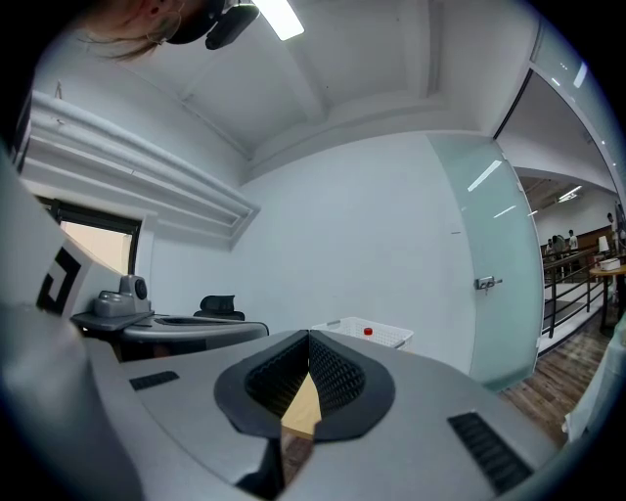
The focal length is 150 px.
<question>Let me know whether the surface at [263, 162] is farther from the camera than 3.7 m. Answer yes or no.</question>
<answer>No</answer>
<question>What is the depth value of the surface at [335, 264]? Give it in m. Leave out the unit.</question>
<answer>1.24</answer>
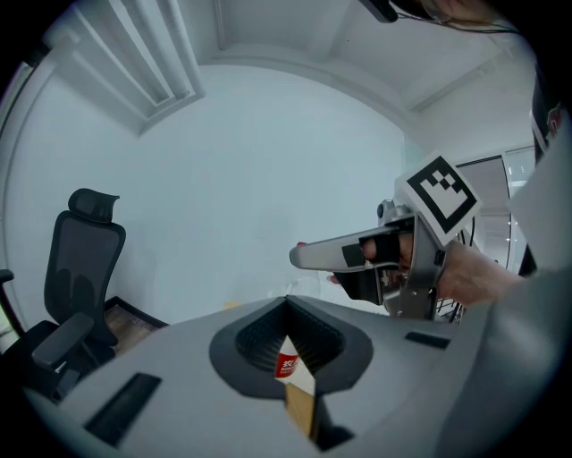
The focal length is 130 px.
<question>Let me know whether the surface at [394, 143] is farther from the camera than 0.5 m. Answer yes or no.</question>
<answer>Yes</answer>
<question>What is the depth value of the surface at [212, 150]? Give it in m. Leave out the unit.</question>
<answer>0.78</answer>
